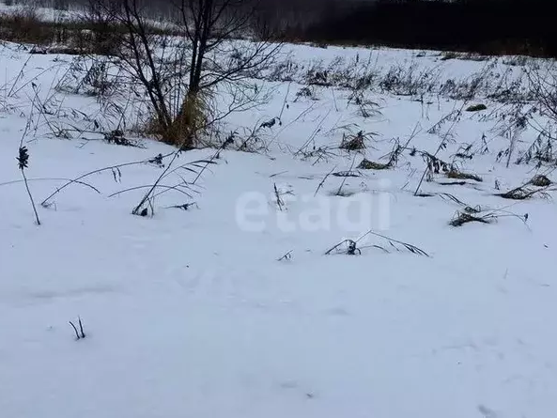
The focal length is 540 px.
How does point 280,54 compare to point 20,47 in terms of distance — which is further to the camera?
point 280,54

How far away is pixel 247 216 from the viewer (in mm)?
3356

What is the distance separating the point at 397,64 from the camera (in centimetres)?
1713

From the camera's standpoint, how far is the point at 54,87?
7.19 metres

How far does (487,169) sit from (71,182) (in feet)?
12.4

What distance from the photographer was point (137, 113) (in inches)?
229

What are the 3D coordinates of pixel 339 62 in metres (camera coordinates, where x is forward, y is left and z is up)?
(15.88, -1.83, 4.35)

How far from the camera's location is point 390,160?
5017mm

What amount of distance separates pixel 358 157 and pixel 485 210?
6.43ft

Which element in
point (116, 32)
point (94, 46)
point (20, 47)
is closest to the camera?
point (116, 32)

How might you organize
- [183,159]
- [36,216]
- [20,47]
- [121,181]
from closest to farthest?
1. [36,216]
2. [121,181]
3. [183,159]
4. [20,47]

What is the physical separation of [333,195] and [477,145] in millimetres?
3427

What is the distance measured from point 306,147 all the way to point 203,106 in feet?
3.76

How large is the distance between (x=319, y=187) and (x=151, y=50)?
2.76 m

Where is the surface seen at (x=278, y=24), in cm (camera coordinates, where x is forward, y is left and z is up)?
(634, -1, 216)

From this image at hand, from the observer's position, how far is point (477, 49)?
23421mm

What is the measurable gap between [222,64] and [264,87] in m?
3.88

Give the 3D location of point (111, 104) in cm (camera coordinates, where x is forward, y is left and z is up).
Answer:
(608, 183, 115)

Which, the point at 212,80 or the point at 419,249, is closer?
the point at 419,249

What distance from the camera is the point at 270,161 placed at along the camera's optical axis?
4.92 meters

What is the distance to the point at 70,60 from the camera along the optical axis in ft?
34.8

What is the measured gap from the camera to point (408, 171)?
4817 millimetres
